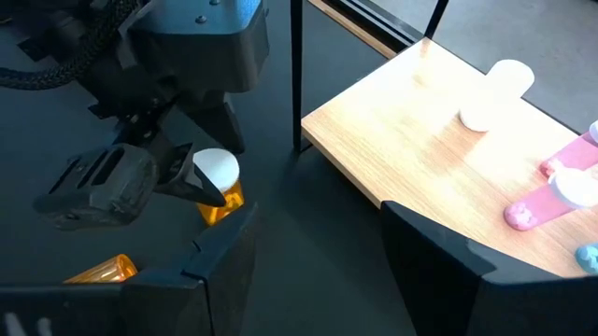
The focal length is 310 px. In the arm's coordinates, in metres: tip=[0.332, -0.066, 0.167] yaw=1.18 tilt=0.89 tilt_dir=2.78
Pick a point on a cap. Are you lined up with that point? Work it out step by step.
Cap: pixel (215, 160)
Spot straight below the gripper: (317, 290)
Gap right in the picture ~ -0.082 m
Gap up in the picture ~ 0.088 m
Picture right, in the arm's axes = (cos(yaw), sin(yaw)) = (cos(1.18), sin(1.18)) = (0.381, 0.925)
Picture up, in the arm's axes = (-sin(yaw), cos(yaw)) = (-0.925, 0.381)
Move = gap right * picture right + gap up * picture up = -0.082 * (0.381, 0.925) + 0.088 * (-0.925, 0.381) = (-0.113, -0.042) m
New position = tip + move = (0.332, -0.066) + (-0.113, -0.042) = (0.219, -0.108) m
Distance to move = sqrt((-0.113)**2 + (-0.042)**2) = 0.121 m
Lined up (within 0.02 m)? 0.121 >= 0.02, so no
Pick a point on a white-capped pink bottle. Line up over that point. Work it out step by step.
White-capped pink bottle: pixel (576, 157)
Spot straight below the gripper: (317, 290)
Gap right in the picture ~ 0.207 m
Gap up in the picture ~ 0.088 m
Picture right, in the arm's axes = (cos(yaw), sin(yaw)) = (cos(1.18), sin(1.18)) = (0.381, 0.925)
Picture up, in the arm's axes = (-sin(yaw), cos(yaw)) = (-0.925, 0.381)
Move = gap right * picture right + gap up * picture up = 0.207 * (0.381, 0.925) + 0.088 * (-0.925, 0.381) = (-0.003, 0.225) m
New position = tip + move = (0.332, -0.066) + (-0.003, 0.225) = (0.329, 0.159) m
Distance to move = sqrt((-0.003)**2 + 0.225**2) = 0.225 m
Already lined up (within 0.02 m)? 0.225 >= 0.02, so no
